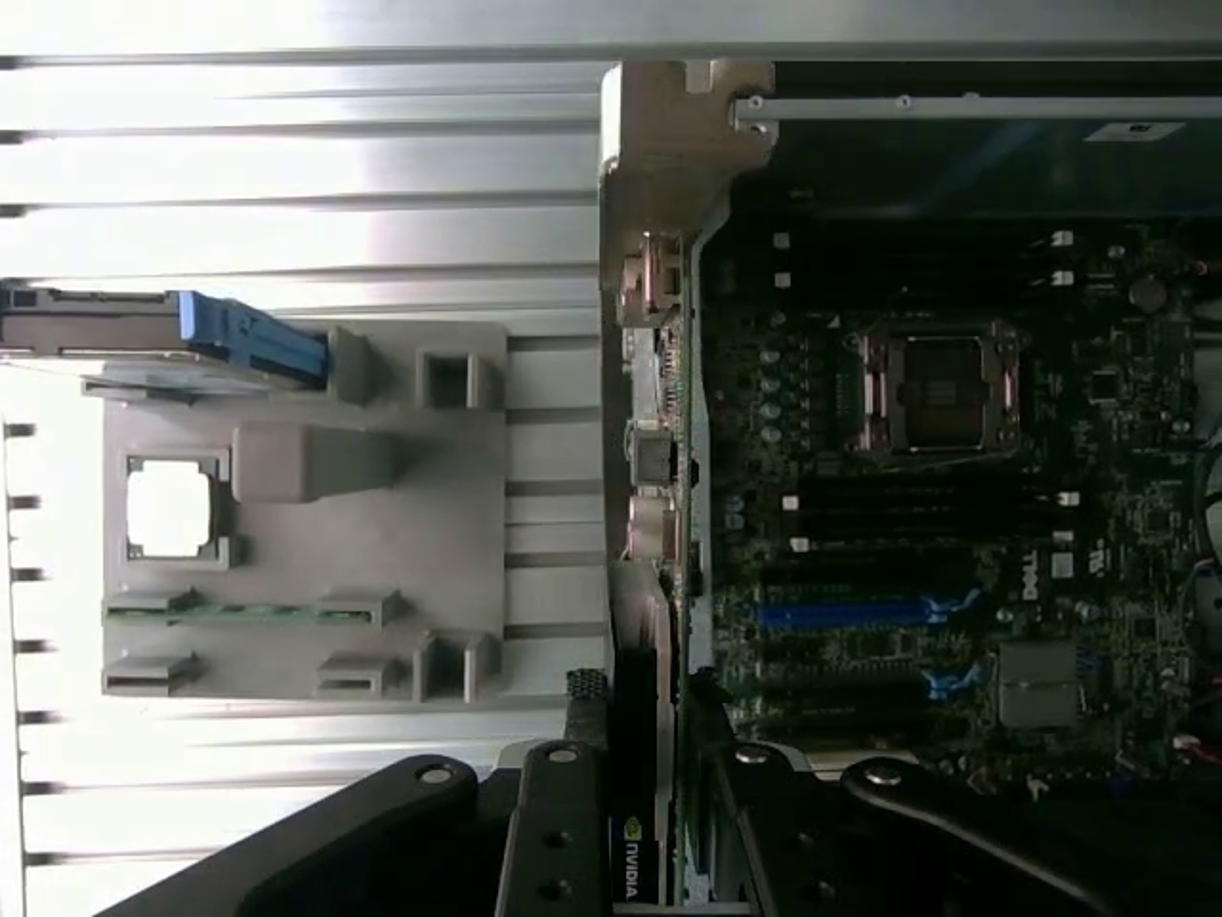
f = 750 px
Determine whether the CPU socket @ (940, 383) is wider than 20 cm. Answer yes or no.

No.

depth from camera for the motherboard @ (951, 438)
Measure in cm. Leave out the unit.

39.8

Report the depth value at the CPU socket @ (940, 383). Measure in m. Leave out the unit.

0.398

